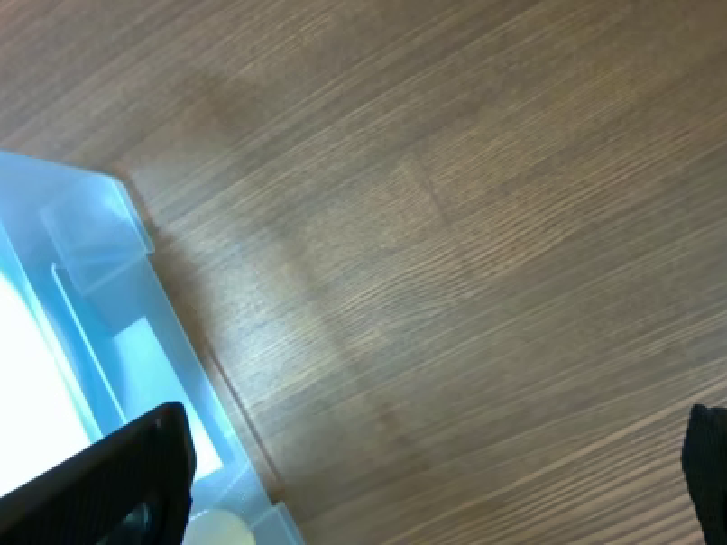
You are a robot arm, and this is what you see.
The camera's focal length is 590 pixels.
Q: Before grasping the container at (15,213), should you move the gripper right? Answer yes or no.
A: no
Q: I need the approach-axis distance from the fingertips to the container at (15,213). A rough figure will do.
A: I'd say 22 centimetres.
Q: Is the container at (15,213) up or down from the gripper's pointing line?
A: The gripper should go down.
